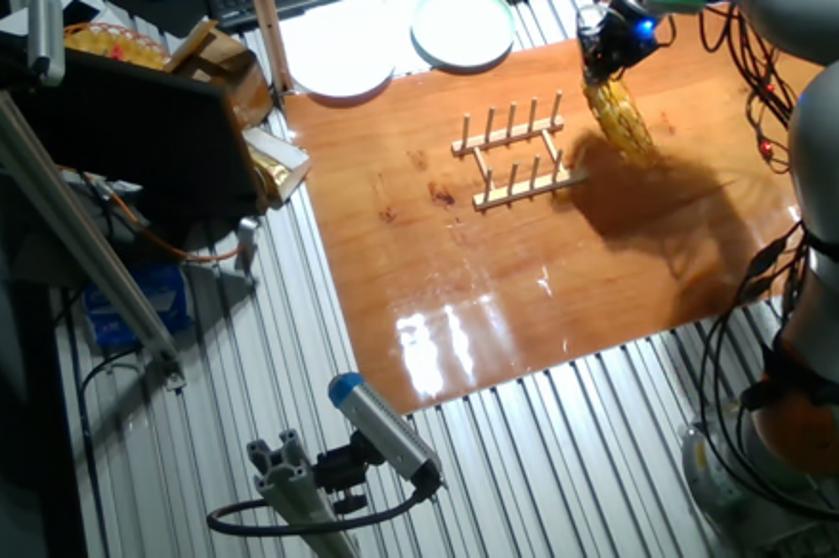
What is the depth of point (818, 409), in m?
0.927
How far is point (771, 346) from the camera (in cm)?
98.5
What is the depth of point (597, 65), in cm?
126.2
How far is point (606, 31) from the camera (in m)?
1.205
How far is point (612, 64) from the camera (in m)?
1.278
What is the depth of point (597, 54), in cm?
126.8
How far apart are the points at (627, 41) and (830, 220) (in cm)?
51.0
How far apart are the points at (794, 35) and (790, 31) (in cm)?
0.6
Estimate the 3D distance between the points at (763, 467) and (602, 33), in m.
0.605
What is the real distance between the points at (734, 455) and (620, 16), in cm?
61.4
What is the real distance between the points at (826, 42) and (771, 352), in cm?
34.7
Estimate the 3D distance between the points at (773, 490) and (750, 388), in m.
0.221
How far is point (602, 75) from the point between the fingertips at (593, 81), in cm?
1.8
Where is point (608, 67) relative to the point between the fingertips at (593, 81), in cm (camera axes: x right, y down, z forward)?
2.1, -1.6, -2.4
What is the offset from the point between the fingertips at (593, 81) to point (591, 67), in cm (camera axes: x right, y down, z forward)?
-0.6, -1.4, -3.7
